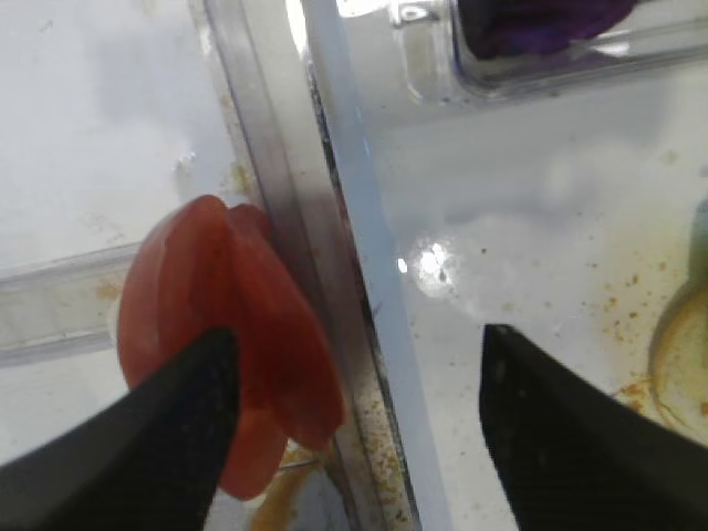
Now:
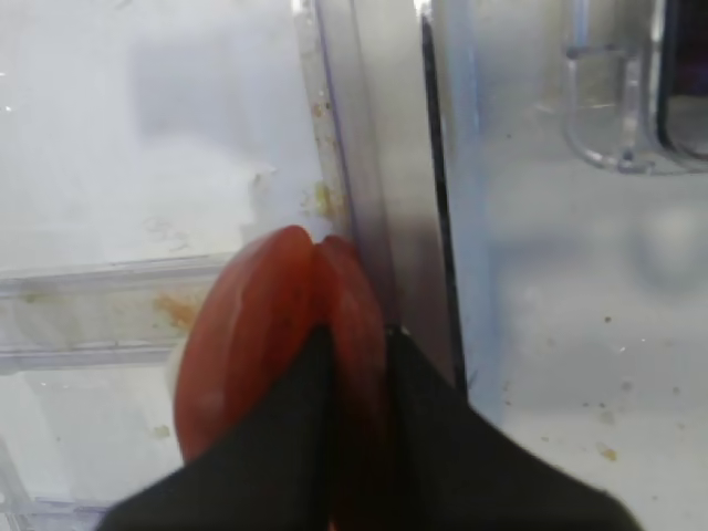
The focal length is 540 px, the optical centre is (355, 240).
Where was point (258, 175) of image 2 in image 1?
[180, 162]
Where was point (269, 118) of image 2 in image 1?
[183, 112]
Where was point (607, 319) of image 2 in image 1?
[484, 250]
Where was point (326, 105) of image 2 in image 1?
[231, 96]
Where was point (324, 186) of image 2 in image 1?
[238, 166]
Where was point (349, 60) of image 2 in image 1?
[245, 56]
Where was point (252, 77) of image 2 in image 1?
[165, 78]
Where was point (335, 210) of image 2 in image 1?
[250, 186]
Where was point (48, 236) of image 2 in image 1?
out of view
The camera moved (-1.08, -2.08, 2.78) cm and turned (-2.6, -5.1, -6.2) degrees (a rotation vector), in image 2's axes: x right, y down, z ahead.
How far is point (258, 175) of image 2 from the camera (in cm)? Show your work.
Match in image 1: (180, 162)
Lens distortion: small
Corrected for the turn = (180, 162) rotated by (2.6, 5.1, 6.2) degrees = (241, 123)
Parallax in y = 123 - 175 = -52 px
Pixels from centre = 123 - 240 = -117 px
Depth = (focal length * move down - pixels from centre * move ahead) / parallax = (540 * (-2.08) - (-117) * 2.78) / (-52) = (-1123.2 - (-325.26)) / (-52) = -797.94 / (-52) = 15.3 cm
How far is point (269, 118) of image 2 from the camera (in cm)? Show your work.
Match in image 1: (183, 112)
Lens distortion: small
Corrected for the turn = (183, 112) rotated by (2.6, 5.1, 6.2) degrees = (249, 74)
Parallax in y = 74 - 118 = -44 px
Pixels from centre = 74 - 240 = -166 px
Depth = (focal length * move down - pixels from centre * move ahead) / parallax = (540 * (-2.08) - (-166) * 2.78) / (-44) = (-1123.2 - (-461.48)) / (-44) = -661.72 / (-44) = 15.0 cm
